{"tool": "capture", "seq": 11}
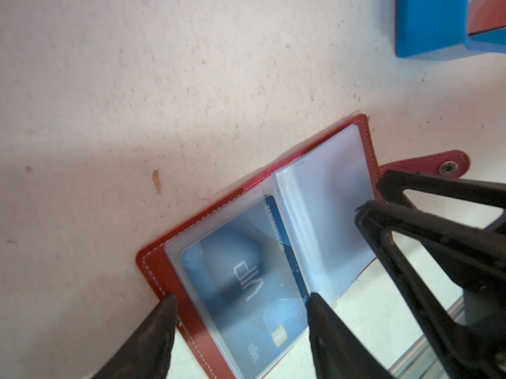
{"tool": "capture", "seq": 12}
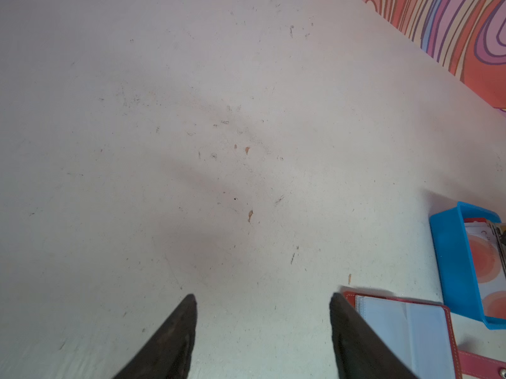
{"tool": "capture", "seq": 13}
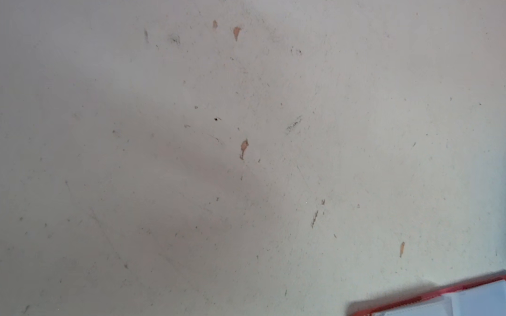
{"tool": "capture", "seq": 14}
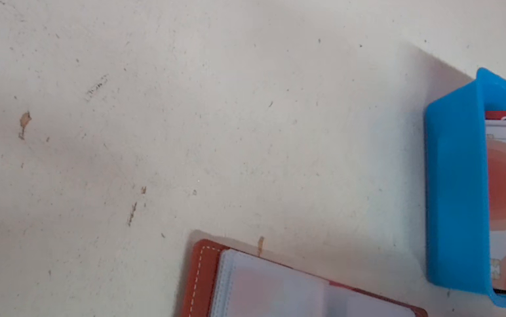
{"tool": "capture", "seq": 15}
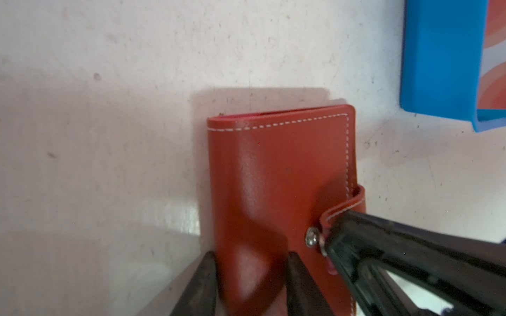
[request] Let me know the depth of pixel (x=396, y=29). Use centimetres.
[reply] Approx. 13.8 centimetres.
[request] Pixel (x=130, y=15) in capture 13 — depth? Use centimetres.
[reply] Approx. 17.4 centimetres.
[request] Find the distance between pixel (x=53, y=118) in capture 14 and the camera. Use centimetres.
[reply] Approx. 17.1 centimetres.
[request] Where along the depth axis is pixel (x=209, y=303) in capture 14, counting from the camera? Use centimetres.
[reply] Approx. 19.4 centimetres.
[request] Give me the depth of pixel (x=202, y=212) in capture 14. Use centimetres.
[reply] Approx. 20.5 centimetres.
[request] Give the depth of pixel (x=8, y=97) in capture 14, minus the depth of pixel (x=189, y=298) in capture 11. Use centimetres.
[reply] 5.9 centimetres.
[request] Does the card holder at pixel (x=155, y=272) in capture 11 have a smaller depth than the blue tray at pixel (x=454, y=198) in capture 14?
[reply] Yes.
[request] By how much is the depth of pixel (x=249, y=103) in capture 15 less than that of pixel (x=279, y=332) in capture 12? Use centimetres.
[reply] 8.4 centimetres.
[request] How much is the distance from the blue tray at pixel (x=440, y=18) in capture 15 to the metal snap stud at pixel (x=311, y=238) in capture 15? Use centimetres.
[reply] Approx. 12.9 centimetres.
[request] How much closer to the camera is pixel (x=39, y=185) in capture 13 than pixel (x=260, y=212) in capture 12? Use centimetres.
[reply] 5.9 centimetres.
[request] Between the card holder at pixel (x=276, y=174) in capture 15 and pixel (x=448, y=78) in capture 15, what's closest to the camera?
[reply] The card holder at pixel (x=276, y=174) in capture 15.
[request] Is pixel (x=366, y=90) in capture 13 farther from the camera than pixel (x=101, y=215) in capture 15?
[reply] Yes.
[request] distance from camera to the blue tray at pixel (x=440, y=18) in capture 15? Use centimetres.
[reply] Approx. 12.1 centimetres.
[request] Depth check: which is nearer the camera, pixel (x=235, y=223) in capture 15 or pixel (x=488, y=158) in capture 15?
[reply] Pixel (x=235, y=223) in capture 15.
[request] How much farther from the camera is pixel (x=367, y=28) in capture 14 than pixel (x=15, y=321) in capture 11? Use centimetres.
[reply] 22.9 centimetres.
